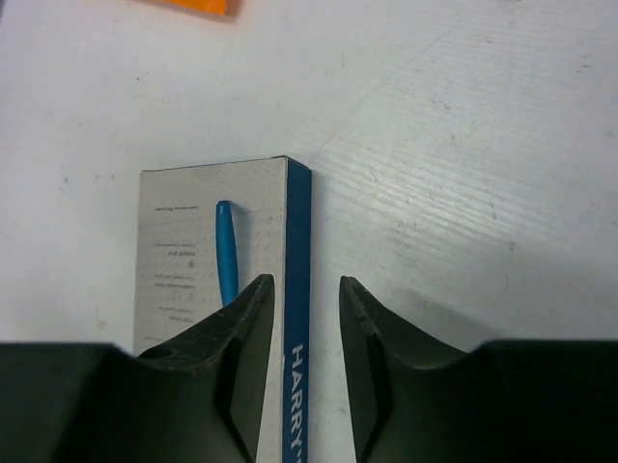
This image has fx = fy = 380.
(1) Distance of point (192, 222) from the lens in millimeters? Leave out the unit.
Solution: 231
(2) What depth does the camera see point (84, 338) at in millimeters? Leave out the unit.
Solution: 316
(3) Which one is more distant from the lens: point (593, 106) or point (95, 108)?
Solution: point (95, 108)
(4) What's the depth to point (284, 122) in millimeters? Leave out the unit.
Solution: 248
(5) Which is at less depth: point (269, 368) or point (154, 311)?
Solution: point (269, 368)
